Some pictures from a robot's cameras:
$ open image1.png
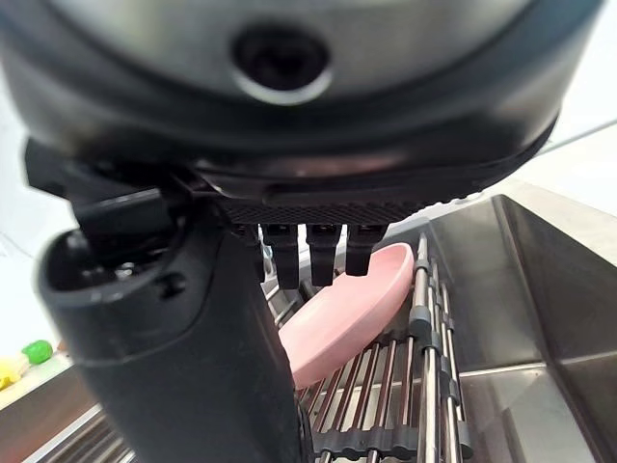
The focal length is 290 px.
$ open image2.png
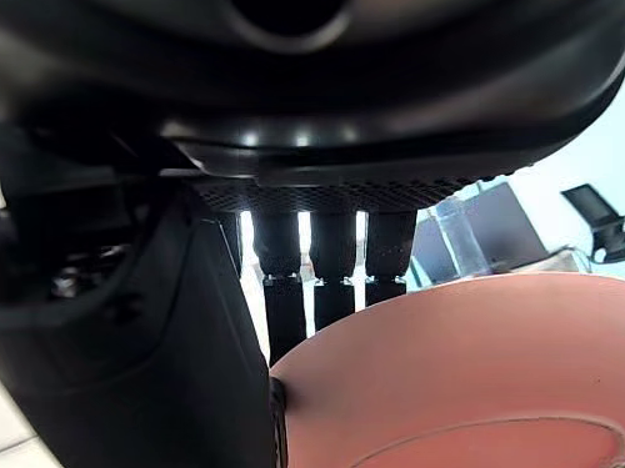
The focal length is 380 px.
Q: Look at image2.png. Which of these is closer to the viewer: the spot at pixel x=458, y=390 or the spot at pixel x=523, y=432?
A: the spot at pixel x=458, y=390
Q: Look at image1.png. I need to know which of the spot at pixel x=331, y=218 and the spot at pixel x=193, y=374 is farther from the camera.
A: the spot at pixel x=331, y=218
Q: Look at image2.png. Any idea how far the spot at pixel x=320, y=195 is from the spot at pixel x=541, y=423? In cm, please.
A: ~11.1 cm
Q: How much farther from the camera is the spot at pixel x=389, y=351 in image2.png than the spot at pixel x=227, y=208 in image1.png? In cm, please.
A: 2.3 cm
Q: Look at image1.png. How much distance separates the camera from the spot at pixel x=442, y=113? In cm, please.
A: ~5.0 cm
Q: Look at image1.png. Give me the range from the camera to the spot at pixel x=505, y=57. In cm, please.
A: ~4.6 cm
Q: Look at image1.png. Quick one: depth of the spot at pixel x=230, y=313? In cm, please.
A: ~6.6 cm
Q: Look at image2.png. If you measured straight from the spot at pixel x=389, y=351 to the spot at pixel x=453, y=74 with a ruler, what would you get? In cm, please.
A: ~7.1 cm
